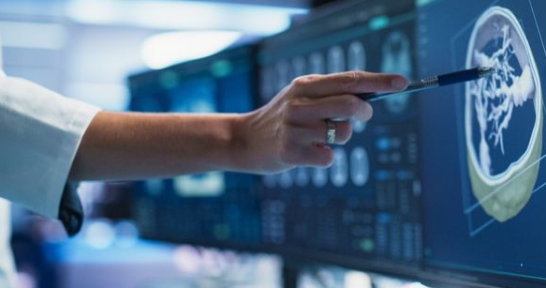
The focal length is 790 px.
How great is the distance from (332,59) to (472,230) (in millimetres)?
529

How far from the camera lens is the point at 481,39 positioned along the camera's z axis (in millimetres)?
874

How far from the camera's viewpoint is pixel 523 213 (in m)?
0.80

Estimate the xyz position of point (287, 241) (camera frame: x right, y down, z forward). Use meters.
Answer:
(0.03, 0.18, 1.47)

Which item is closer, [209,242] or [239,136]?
[239,136]

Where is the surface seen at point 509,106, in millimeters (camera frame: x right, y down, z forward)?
(251, -40, 822)

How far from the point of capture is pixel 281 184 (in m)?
1.49

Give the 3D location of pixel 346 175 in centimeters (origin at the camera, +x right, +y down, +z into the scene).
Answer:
(12, 5, 127)

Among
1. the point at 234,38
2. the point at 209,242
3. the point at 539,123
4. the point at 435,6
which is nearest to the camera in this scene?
the point at 539,123

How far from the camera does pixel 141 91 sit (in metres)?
2.09

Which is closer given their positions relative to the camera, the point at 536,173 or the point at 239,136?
the point at 536,173

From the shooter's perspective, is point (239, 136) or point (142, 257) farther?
point (142, 257)

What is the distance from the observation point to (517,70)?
81cm

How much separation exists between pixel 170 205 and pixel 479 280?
3.87 ft

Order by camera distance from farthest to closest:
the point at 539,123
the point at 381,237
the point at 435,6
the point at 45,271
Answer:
the point at 45,271
the point at 381,237
the point at 435,6
the point at 539,123

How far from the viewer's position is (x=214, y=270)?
6.99ft

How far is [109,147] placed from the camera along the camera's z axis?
3.27 feet

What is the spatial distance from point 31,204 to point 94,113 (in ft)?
0.47

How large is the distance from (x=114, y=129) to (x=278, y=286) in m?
1.05

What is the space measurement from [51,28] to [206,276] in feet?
14.9

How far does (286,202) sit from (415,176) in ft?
1.42

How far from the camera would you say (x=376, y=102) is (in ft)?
3.89

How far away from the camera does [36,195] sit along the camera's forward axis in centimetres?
102
